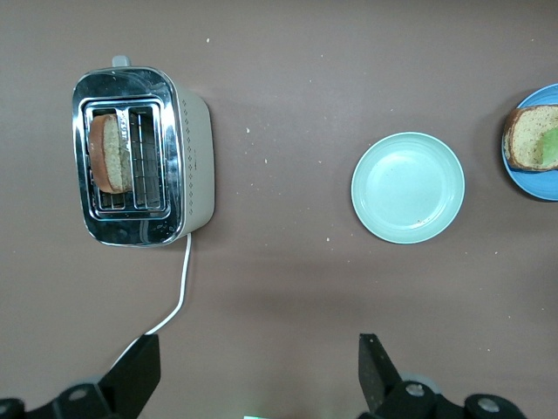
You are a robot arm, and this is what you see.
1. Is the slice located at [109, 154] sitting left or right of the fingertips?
left
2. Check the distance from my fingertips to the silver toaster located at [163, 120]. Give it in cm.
~37.4 centimetres
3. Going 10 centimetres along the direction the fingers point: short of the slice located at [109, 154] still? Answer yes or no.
yes
